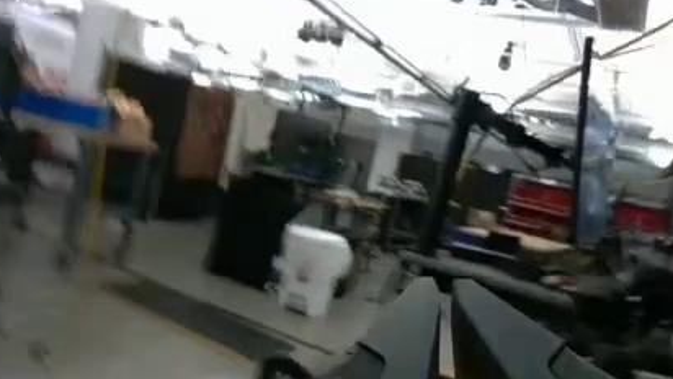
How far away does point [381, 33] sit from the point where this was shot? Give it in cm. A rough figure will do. Approx. 490 centimeters.
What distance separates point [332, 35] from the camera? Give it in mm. Approx. 5326 millimeters.
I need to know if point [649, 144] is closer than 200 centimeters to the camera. Nope.
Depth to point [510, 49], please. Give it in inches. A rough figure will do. Approx. 185 inches.
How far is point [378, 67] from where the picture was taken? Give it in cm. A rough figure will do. Approx. 528 centimeters.
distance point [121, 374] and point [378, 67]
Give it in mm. Approx. 3623 millimeters.
